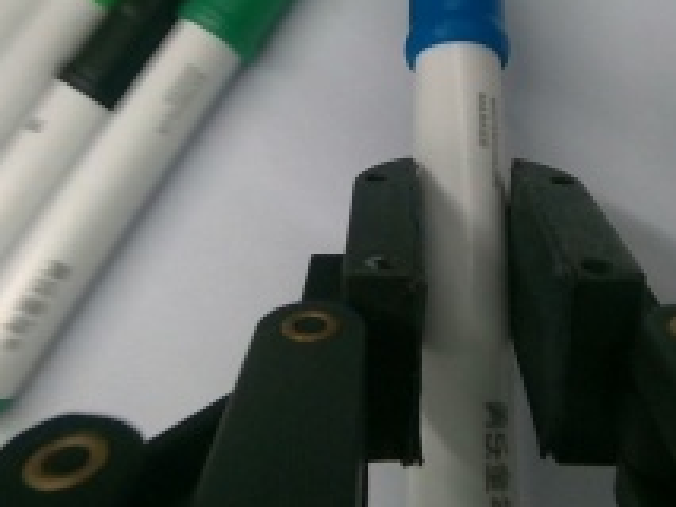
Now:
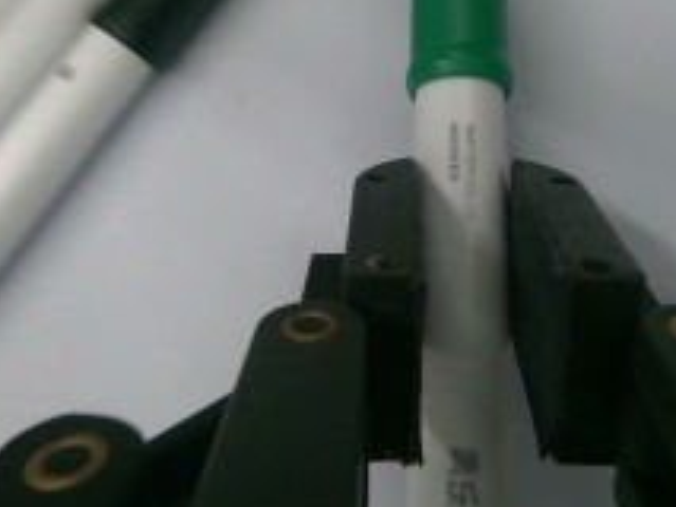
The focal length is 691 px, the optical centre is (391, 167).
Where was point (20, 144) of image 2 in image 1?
out of view
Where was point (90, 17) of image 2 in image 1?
[57, 73]
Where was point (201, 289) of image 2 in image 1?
[168, 322]
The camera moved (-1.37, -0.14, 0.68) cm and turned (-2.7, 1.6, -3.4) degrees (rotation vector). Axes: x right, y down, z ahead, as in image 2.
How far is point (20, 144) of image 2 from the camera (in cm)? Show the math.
Match in image 1: out of view, so can't triangulate
Depth by eye ≈ 12.5 cm
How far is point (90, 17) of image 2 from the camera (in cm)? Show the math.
Match in image 1: (57, 73)
Lens distortion: small
With the camera's turn undone = (57, 73) rotated by (2.7, -1.6, 3.4) degrees = (37, 17)
Parallax in x = 37 − 90 = -53 px
Pixels from centre = 37 − 391 = -354 px
Depth = (focal length × move right − pixels from centre × move ahead) ÷ parallax = (691 × (-1.37) − (-354) × 0.68) ÷ (-53) = (-946.67 − (-240.72)) ÷ (-53) = -705.95 ÷ (-53) = 13.3 cm
